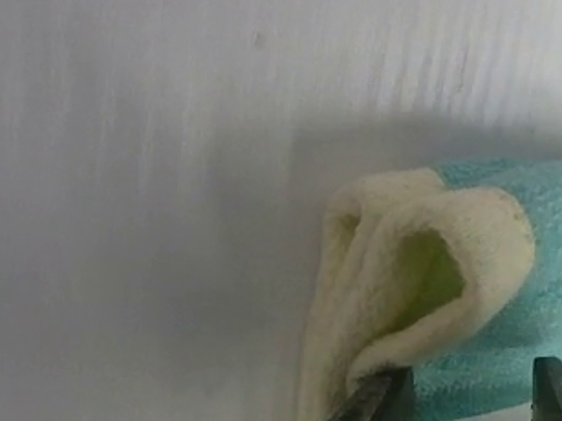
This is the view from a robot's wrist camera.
The point at column 141, row 269 sits 0.128 m from the camera.
The depth of the point at column 383, row 96 is 0.136 m.
Seen from the camera, the point at column 266, row 399 lies at a depth of 0.143 m.
The range from the camera to the point at column 493, row 248 is 0.123 m.
In this image, the depth of the point at column 0, row 288 is roughly 0.120 m.
Seen from the camera, the point at column 248, row 218 lies at a depth of 0.133 m.
Along the camera's viewing axis, the point at column 205, row 35 is 0.122 m out.
Going straight from the point at column 0, row 288 to the point at column 493, row 248 covers 0.071 m.
